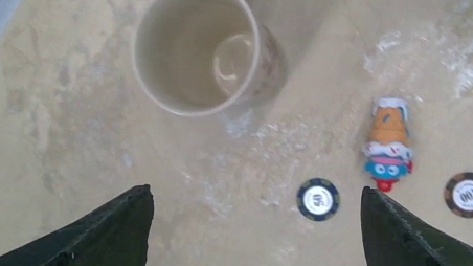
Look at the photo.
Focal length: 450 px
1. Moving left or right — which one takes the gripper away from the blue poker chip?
left
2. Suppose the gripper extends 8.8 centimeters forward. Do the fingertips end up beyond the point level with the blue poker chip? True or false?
false
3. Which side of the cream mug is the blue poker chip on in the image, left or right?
right
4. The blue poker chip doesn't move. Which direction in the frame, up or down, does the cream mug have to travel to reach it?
down
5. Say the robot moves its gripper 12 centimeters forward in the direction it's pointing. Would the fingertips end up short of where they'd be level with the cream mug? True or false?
true
